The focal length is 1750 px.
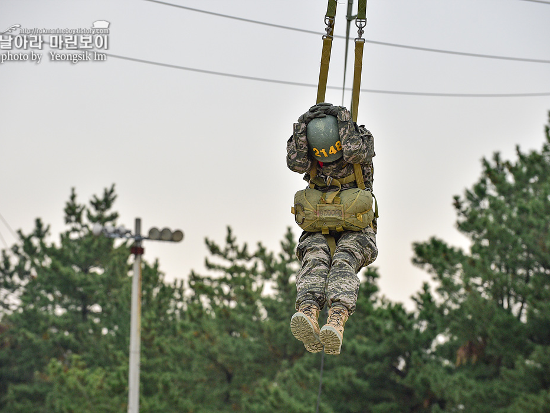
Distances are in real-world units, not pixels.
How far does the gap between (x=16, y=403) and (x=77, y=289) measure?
5.64 m

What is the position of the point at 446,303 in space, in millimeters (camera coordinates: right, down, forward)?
(5239, 2957, 53321)

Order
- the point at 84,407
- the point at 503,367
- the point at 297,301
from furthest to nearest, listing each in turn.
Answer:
the point at 84,407, the point at 503,367, the point at 297,301

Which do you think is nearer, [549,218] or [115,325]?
[549,218]

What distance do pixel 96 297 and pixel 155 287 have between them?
4.17m

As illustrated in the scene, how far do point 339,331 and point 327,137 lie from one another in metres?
1.77

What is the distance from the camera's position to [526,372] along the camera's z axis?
149 ft

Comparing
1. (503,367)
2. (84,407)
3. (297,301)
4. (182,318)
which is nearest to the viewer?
(297,301)

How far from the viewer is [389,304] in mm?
53298

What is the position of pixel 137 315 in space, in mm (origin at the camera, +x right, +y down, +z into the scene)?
(-2662, 2109, 33731)

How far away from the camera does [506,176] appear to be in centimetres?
5734

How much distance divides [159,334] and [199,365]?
6238 mm

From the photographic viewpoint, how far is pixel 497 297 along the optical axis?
170 ft

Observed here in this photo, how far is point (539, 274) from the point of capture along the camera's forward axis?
49780 millimetres

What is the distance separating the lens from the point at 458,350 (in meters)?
52.3

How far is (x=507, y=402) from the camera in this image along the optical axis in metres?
47.7

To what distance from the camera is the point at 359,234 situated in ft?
47.1

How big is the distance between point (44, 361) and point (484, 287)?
26.3 meters

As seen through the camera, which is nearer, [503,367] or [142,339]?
[503,367]

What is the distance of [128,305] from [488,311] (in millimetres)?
18892

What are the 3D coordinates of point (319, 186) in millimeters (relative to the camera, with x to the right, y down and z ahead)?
(373, -168, 14616)

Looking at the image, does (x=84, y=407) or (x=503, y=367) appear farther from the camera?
(x=84, y=407)

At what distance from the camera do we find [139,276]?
3370 centimetres
